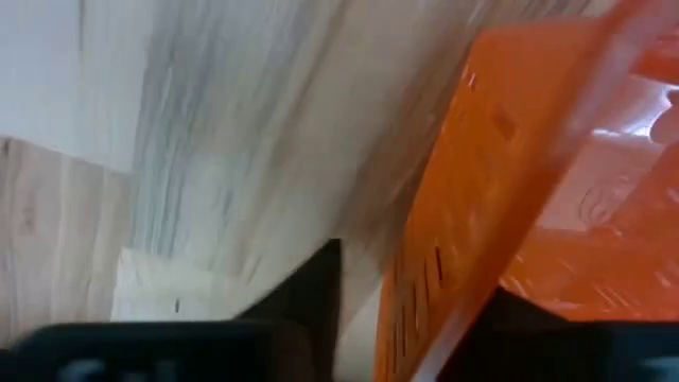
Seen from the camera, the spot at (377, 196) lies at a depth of 4.3 inches.
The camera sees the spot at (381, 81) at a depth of 3.5 inches.
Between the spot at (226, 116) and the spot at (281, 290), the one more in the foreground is the spot at (281, 290).
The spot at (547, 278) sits 4.3 inches from the camera.
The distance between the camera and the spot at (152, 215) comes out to 4.2 inches.
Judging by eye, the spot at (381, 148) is 3.9 inches from the camera.
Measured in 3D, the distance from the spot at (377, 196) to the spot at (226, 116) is 2.0 inches.
